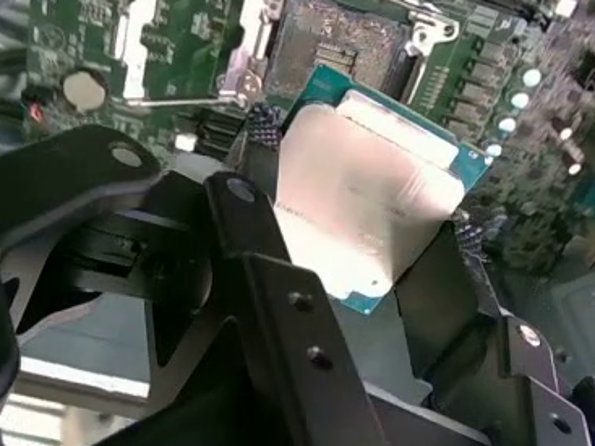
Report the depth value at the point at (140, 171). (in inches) about 4.1 inches
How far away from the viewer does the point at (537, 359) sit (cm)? about 11.3 centimeters
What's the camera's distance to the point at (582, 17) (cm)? about 29.6 centimeters
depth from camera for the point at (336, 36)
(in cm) about 30.3 centimeters
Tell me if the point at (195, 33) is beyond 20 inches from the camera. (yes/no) no
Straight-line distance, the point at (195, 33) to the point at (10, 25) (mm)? about 96 millimeters
